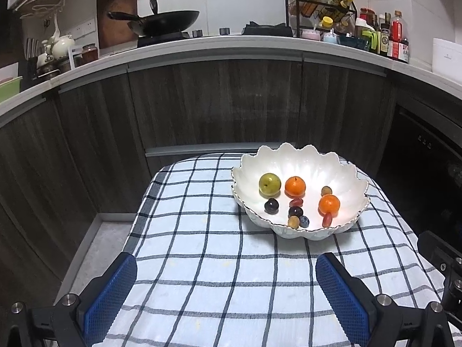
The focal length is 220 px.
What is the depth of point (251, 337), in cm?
24.0
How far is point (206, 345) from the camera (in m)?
0.233
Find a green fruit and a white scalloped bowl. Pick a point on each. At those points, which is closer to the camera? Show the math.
Green fruit: at (268, 183), depth ≈ 44.0 cm
White scalloped bowl: at (320, 169), depth ≈ 49.3 cm
Comparison: 44.0 < 49.3
Closer: green fruit
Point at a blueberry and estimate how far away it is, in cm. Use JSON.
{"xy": [270, 206], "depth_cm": 41.5}
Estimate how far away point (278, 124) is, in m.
0.741
